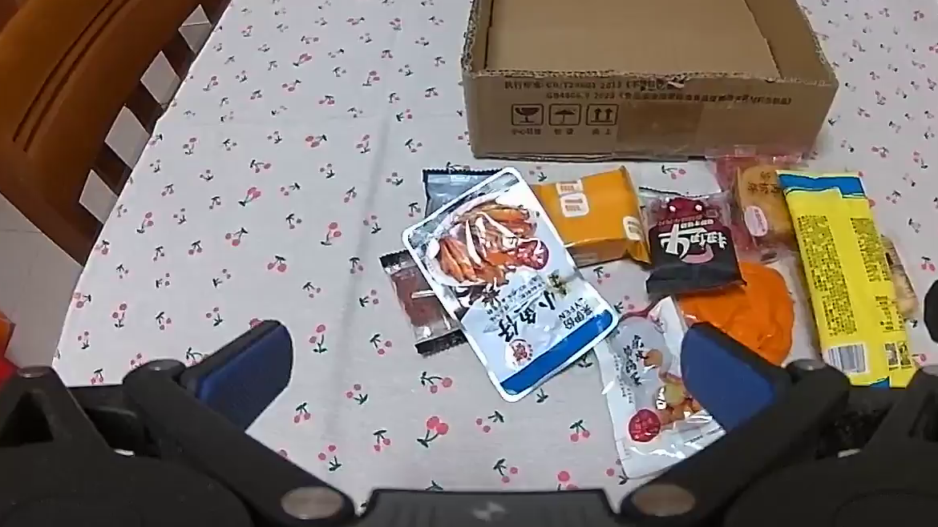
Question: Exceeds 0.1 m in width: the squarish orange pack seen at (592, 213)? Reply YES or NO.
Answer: NO.

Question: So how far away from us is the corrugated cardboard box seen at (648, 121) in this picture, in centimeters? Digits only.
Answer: 37.8

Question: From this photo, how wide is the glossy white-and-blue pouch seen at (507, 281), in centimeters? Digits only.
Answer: 7.4

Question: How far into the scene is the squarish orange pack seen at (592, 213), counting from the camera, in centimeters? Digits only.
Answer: 34.8

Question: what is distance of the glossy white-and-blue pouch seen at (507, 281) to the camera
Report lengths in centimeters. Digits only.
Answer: 32.6

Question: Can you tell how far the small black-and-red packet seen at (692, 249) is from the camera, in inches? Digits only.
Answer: 13.1

